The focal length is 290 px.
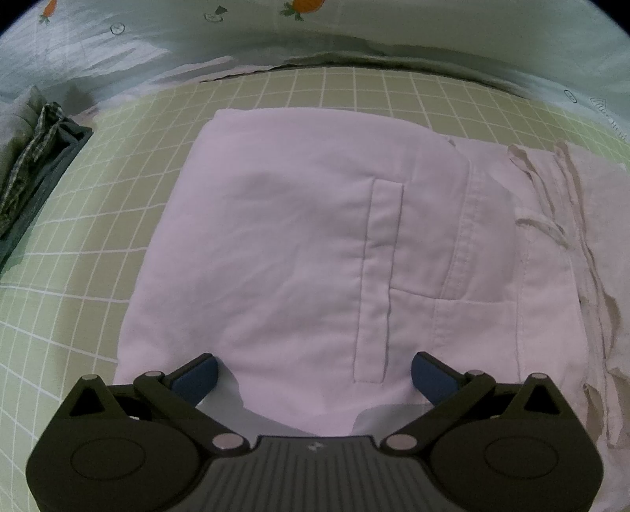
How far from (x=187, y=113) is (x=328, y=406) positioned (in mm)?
358

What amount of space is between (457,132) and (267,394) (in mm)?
281

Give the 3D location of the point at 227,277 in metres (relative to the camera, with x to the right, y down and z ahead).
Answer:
(-0.040, -0.001, 0.133)

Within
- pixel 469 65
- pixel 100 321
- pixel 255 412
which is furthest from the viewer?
pixel 469 65

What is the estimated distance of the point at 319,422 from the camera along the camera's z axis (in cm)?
12.0

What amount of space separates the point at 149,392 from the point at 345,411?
0.273ft

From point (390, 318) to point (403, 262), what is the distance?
26 millimetres

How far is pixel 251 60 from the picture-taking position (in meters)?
0.325

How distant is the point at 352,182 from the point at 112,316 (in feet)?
0.634

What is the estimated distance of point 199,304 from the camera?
5.17 inches

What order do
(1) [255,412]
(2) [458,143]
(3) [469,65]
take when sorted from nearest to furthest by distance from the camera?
1. (1) [255,412]
2. (2) [458,143]
3. (3) [469,65]

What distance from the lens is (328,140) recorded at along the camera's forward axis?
0.139 meters

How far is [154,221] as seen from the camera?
219mm

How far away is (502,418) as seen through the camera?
6.0 cm

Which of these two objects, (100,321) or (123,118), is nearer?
(100,321)

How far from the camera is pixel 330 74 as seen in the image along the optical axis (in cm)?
30.5

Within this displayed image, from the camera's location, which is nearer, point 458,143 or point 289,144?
point 289,144

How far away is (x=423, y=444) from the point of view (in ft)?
0.184

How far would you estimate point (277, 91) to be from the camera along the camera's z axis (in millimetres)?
295

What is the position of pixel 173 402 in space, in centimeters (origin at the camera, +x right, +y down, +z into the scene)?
(-4.0, 3.5, 7.2)

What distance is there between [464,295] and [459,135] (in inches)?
7.72

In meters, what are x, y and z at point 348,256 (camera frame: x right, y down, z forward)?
(0.016, -0.010, 0.131)

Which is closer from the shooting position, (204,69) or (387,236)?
(387,236)
